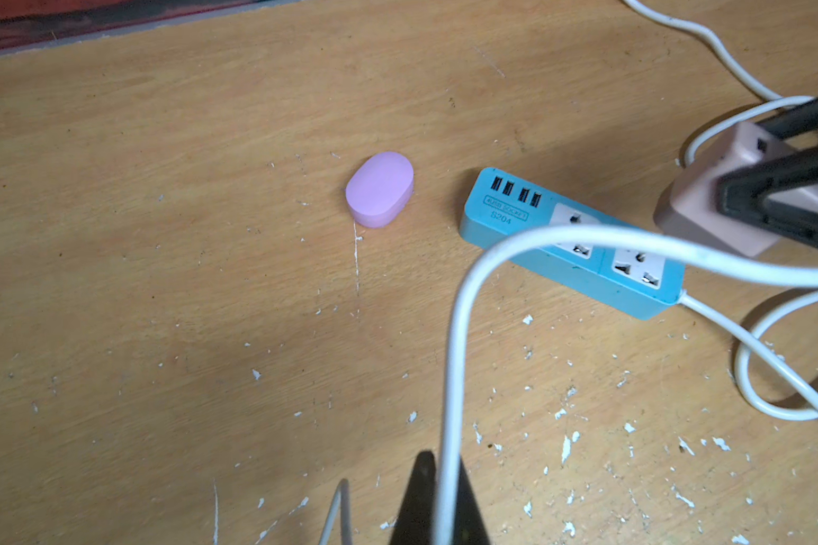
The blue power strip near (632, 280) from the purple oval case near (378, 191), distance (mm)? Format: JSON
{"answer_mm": 188}
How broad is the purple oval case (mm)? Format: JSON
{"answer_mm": 61}
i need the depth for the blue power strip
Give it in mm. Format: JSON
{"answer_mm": 242}
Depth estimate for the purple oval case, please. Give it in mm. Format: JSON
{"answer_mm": 267}
